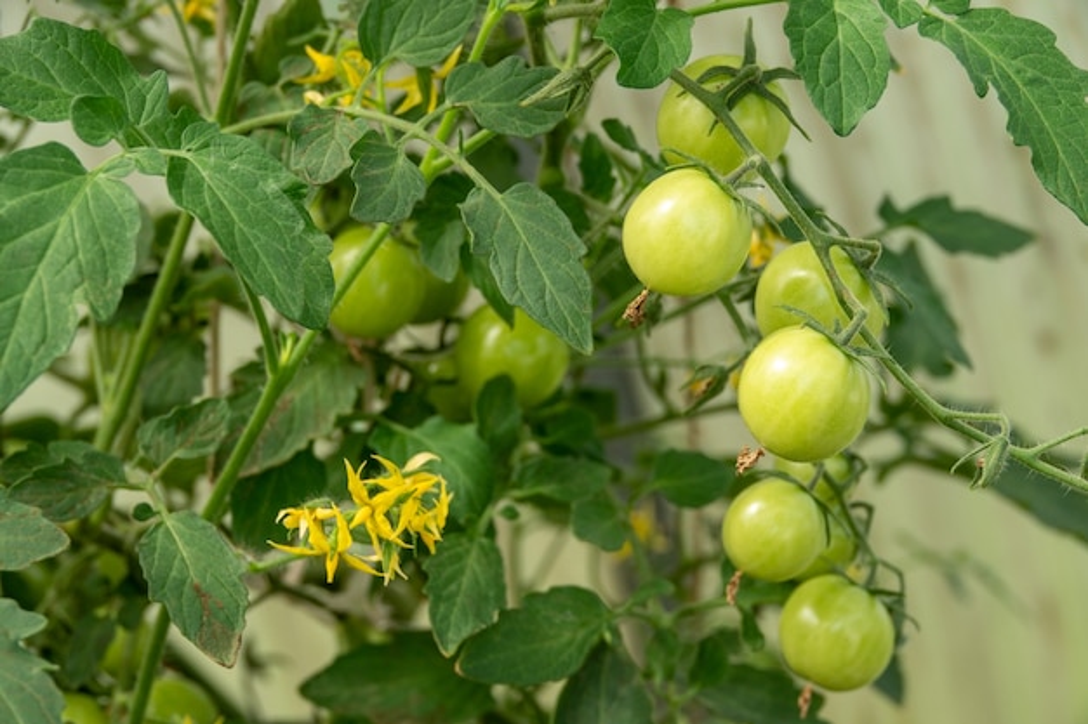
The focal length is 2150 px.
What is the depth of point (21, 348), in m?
0.68
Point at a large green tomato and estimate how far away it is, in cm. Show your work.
Position in the image: (706, 129)
Opposite edges: (657, 118), (788, 125)
Apparent size = √((788 - 657)² + (125 - 118)²) = 131 px
Actual size ≈ 4.8 cm
Depth = focal length · actual size / apparent size = 2150 · 4.8 / 131 = 78.8 cm
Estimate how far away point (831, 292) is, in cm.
76.6
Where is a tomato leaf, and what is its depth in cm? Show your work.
Position in the image: (256, 221)
Opposite edges: (186, 131), (327, 320)
Apparent size = √((327 - 186)² + (320 - 131)²) = 236 px
Actual size ≈ 7.9 cm
Depth = focal length · actual size / apparent size = 2150 · 7.9 / 236 = 72.0 cm
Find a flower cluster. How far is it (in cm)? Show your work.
Position in the image: (376, 516)
Opposite edges: (278, 549), (449, 493)
Apparent size = √((449 - 278)² + (549 - 493)²) = 180 px
Actual size ≈ 6.8 cm
Depth = focal length · actual size / apparent size = 2150 · 6.8 / 180 = 81.2 cm
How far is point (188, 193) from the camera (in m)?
0.71
